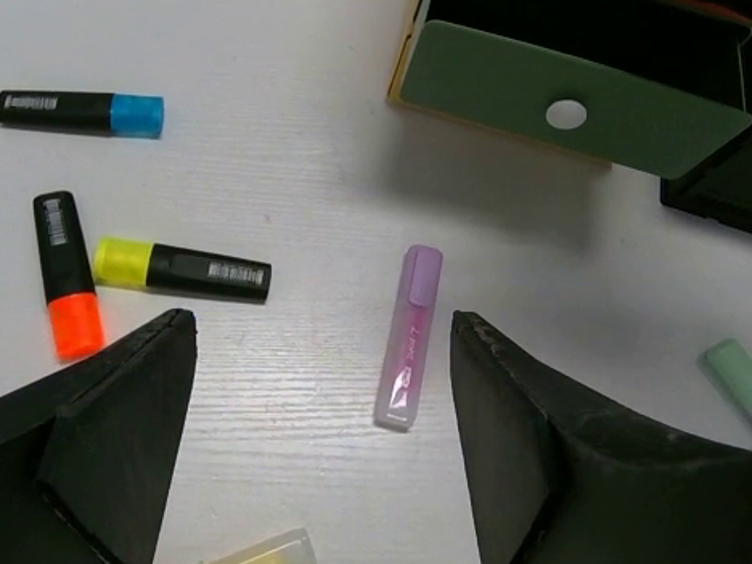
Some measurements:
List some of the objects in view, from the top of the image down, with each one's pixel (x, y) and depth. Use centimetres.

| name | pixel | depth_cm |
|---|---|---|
| black and yellow highlighter | [121, 262] | 37.3 |
| black and orange highlighter | [76, 325] | 35.5 |
| purple highlighter | [397, 399] | 37.2 |

